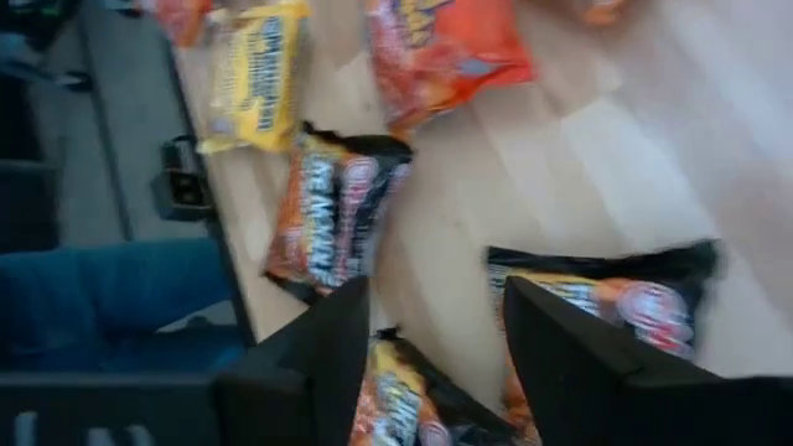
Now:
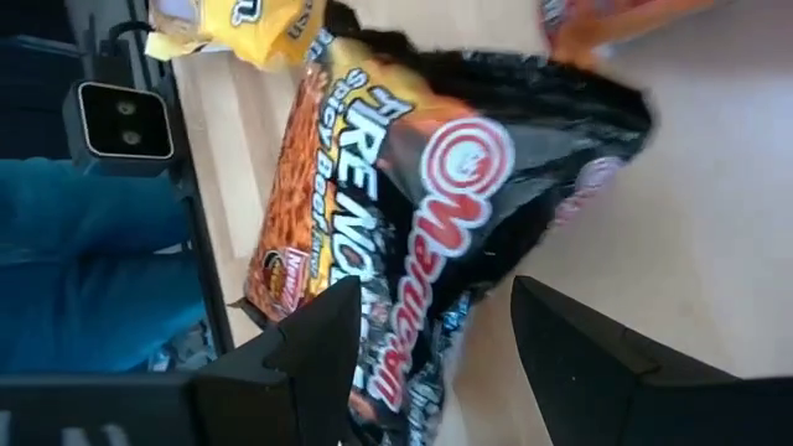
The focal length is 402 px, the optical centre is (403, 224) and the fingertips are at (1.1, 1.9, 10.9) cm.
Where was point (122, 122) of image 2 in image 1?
[182, 188]
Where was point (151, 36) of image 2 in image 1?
[205, 142]
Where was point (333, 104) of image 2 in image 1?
[310, 160]
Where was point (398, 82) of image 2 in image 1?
[335, 149]
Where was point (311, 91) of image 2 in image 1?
[298, 157]
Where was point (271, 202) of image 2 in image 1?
[280, 210]
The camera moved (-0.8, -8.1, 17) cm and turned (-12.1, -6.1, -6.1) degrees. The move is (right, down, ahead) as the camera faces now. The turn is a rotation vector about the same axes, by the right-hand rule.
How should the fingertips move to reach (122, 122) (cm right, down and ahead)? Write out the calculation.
In image 1: (182, 188)
Lens distortion: small
Without the rotation = (182, 188) rotated by (12.1, 6.1, 6.1) degrees = (235, 82)
Shift in x = 235 - 122 = 113 px
Pixels from centre = 235 - 403 = -168 px
Depth = (focal length * move right - pixels from centre * move ahead) / shift = (402 * (-0.8) - (-168) * 17) / 113 = (-321.6 - (-2856)) / 113 = 2534.4 / 113 = 22.4 cm
Right of the camera ≈ -15.9 cm
Down from the camera ≈ -5.9 cm
Offset = (right, down, depth) - fingertips = (-15.9, -5.9, 22.4) - (1.1, 1.9, 10.9) = (-17.0, -7.8, 11.5) cm
If I closed now, would that point be between the fingertips? no
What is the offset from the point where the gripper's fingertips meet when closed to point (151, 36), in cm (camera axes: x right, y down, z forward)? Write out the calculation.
In image 1: (205, 142)
Lens distortion: small
Without the rotation = (205, 142) rotated by (12.1, 6.1, 6.1) degrees = (258, 35)
Shift in x = 258 - 151 = 107 px
Pixels from centre = 258 - 403 = -145 px
Depth = (focal length * move right - pixels from centre * move ahead) / shift = (402 * (-0.8) - (-145) * 17) / 107 = (-321.6 - (-2465)) / 107 = 2143.4 / 107 = 20.0 cm
Right of the camera ≈ -12.7 cm
Down from the camera ≈ -9.5 cm
Offset = (right, down, depth) - fingertips = (-12.7, -9.5, 20.0) - (1.1, 1.9, 10.9) = (-13.8, -11.4, 9.1) cm
If I closed now, would that point be between the fingertips? no
